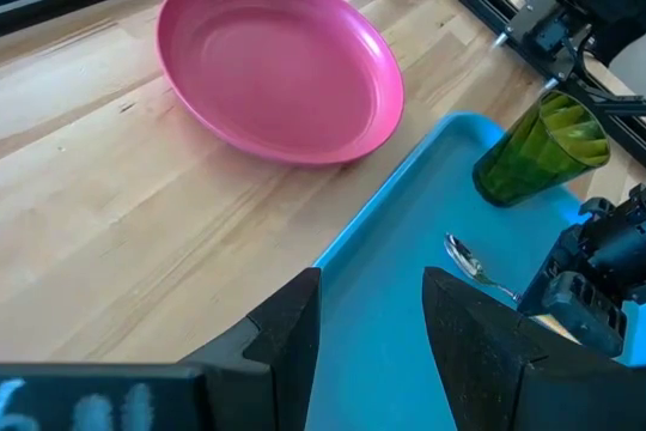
Tell the distance of the fingers tips to the dark green cup at pixel (552,147). Report lengths in inches. Tell me briefly.
Around 12.9 in to the dark green cup at pixel (552,147).
